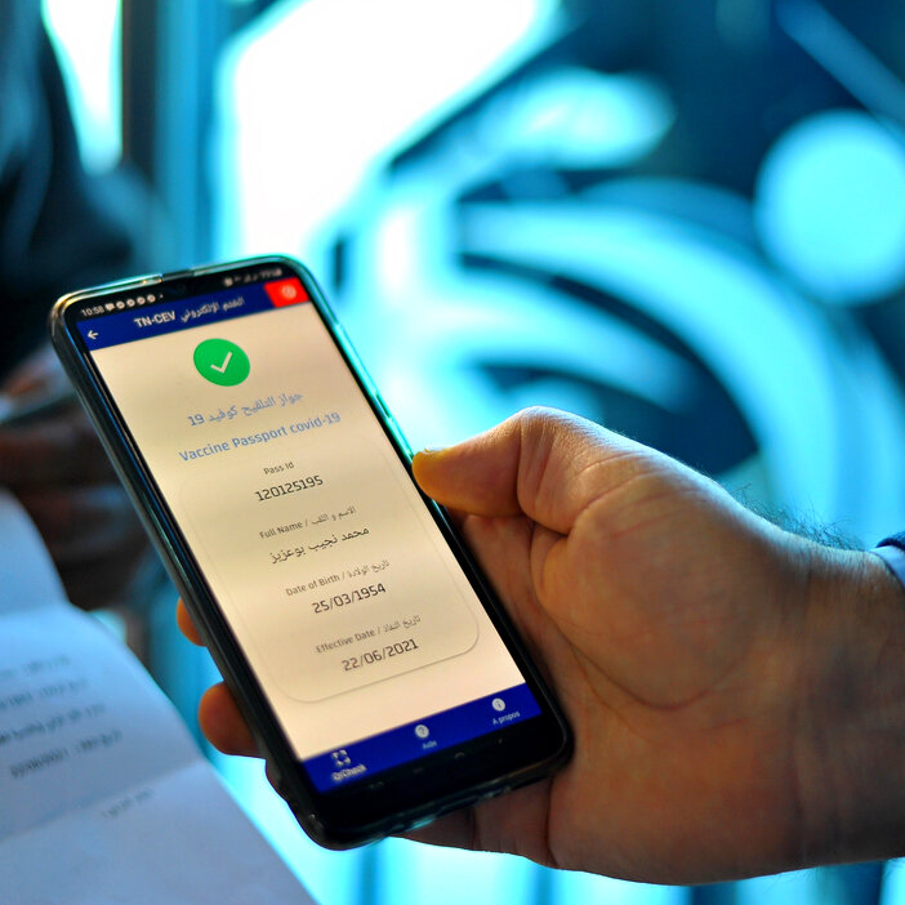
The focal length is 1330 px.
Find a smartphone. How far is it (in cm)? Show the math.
Pixel: (308, 549)
Endpoints: (142, 280), (467, 803)
Apparent size = sqrt((467 - 142)**2 + (803 - 280)**2) = 616 px
Physical size ~ 15.3 cm
Distance from the camera = focal length * physical size / apparent size = 1330 * 15.3 / 616 = 33.0 cm
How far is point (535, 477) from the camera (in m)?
0.339
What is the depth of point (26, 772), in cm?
31.6
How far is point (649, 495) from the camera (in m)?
0.318
